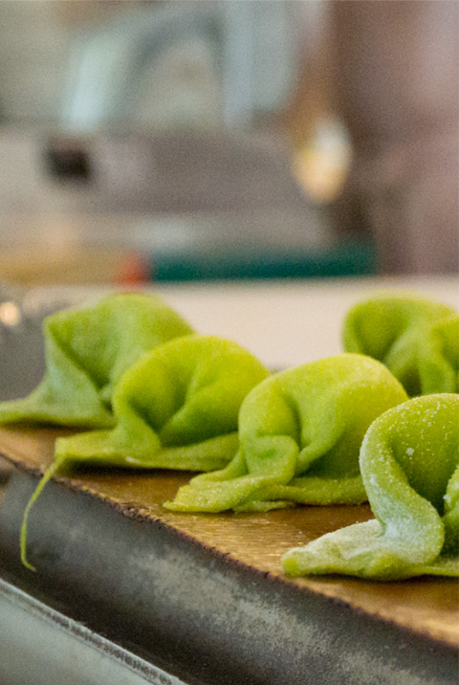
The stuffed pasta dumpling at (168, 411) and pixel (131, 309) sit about 3.3 cm from each other.
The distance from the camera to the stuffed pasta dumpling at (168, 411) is 25.5 cm.
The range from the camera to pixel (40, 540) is 25.5 cm.
